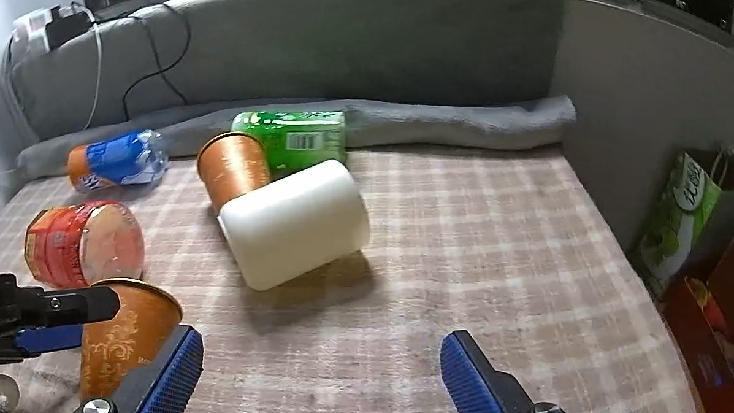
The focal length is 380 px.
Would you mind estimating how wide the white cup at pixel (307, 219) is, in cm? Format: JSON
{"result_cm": 7}

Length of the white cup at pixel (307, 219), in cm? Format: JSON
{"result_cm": 10}

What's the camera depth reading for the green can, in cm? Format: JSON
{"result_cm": 37}

